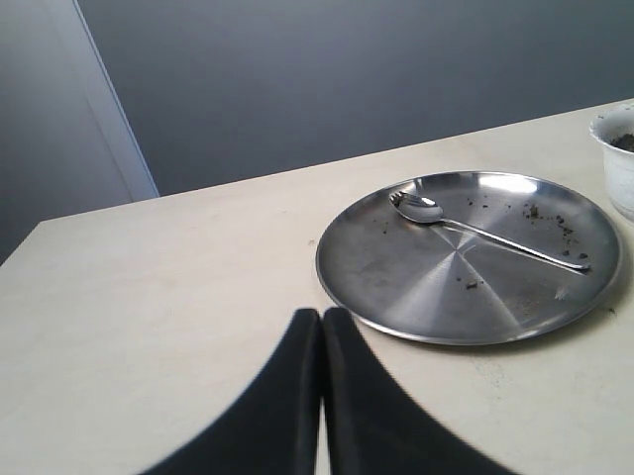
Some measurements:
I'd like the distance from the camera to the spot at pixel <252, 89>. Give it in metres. Roughly 1.044 metres
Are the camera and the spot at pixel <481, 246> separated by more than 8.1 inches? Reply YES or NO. YES
